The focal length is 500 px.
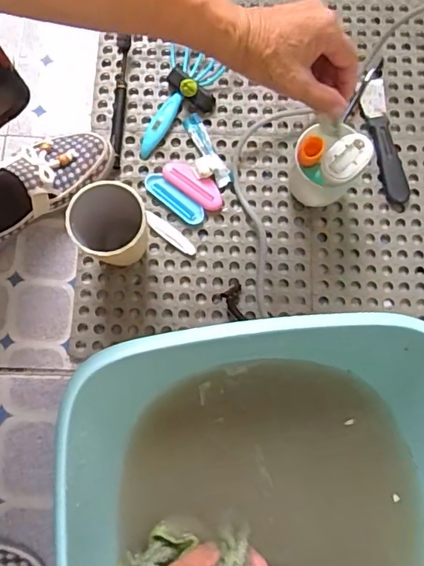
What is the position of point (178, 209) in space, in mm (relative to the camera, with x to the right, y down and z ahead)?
(-42, -92, 614)

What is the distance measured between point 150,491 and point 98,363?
0.153 meters

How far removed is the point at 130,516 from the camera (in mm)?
447

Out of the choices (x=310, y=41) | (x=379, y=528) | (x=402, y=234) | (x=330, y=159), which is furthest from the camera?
(x=402, y=234)

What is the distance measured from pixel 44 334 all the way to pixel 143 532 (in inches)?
10.25

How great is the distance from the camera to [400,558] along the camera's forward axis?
444mm

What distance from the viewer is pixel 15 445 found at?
1.554ft

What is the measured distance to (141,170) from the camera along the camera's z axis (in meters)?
0.629

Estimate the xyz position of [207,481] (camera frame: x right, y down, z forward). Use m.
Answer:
(-0.004, 0.180, 0.463)

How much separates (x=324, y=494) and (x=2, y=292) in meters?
0.425

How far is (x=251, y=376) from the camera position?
469 mm

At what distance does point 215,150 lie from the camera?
639 mm

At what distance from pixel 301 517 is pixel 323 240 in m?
0.313

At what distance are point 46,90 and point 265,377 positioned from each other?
0.476 metres

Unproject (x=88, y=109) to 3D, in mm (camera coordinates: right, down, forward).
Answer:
(-163, -230, 641)

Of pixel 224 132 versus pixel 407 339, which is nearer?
pixel 407 339

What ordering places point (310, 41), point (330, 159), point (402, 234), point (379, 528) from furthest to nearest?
point (402, 234) → point (330, 159) → point (379, 528) → point (310, 41)

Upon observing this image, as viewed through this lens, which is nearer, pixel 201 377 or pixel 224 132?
pixel 201 377

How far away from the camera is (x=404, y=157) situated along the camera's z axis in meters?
0.642

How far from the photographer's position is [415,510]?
448 mm

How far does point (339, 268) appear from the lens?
61.4cm

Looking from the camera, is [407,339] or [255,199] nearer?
[407,339]

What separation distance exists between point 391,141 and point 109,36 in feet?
1.318
